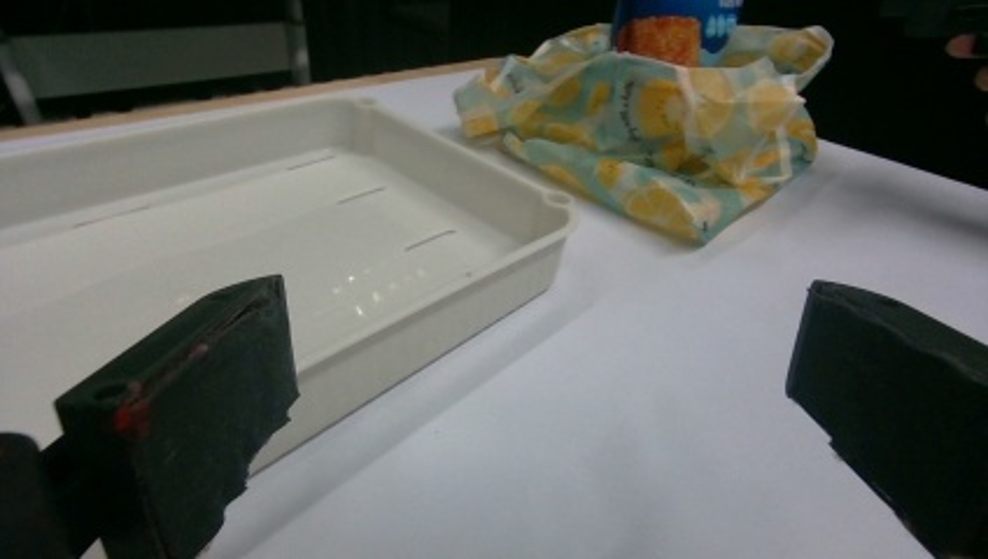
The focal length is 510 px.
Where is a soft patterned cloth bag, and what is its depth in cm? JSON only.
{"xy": [674, 140], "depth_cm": 32.9}
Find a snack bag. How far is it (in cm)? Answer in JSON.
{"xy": [674, 31], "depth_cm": 35.5}
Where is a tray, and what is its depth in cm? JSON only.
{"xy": [306, 192], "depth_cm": 30.8}
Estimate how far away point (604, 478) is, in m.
0.176
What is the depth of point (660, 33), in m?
0.351
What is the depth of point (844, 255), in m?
0.322
